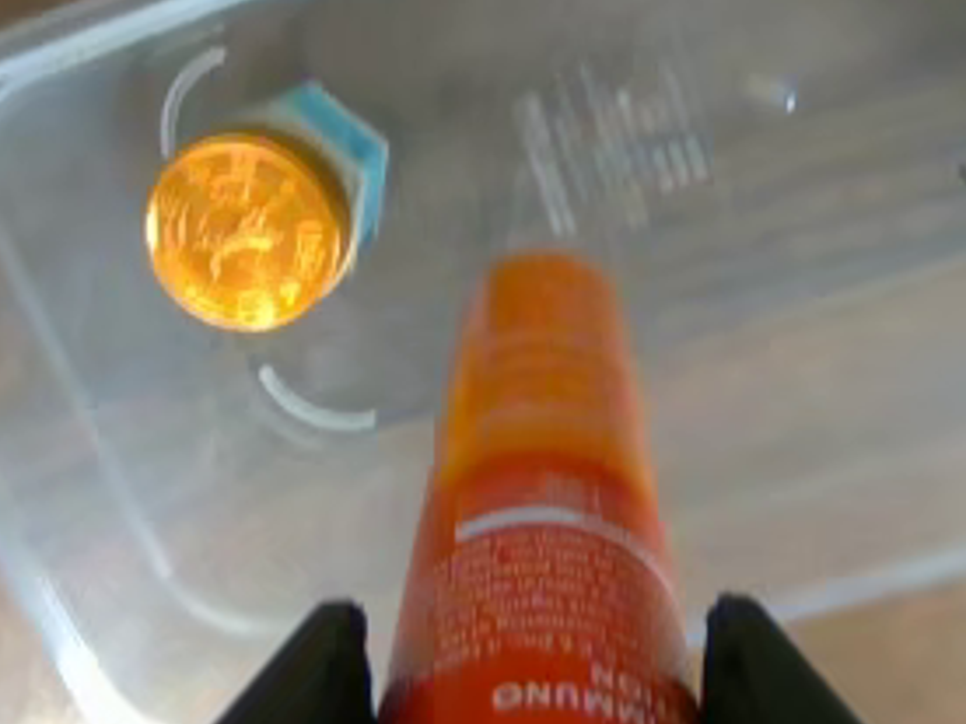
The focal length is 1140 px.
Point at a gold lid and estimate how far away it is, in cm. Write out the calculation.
Location: (246, 225)
Endpoints: (145, 232), (348, 232)
Apparent size = 348 − 145 = 203 px
True size ≈ 4.0 cm
Depth = focal length × true size ÷ apparent size = 1140 × 4.0 ÷ 203 = 22.5 cm
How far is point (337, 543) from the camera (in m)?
0.30
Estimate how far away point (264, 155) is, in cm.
21.3
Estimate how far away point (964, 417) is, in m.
0.29
